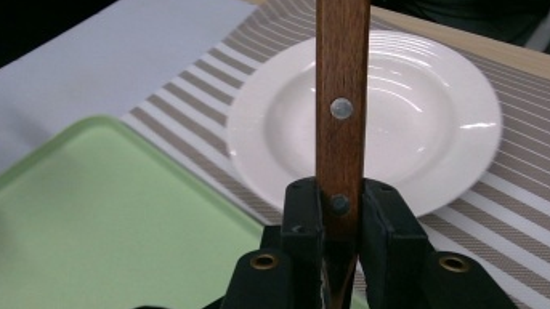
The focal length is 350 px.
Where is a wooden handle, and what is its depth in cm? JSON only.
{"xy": [348, 48], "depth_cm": 8.2}
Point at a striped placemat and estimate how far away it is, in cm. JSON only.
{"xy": [545, 221], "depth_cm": 23.8}
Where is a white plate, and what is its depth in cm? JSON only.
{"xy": [433, 122], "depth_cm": 28.2}
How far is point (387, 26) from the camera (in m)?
0.400
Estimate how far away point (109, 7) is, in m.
0.525
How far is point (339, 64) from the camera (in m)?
0.083
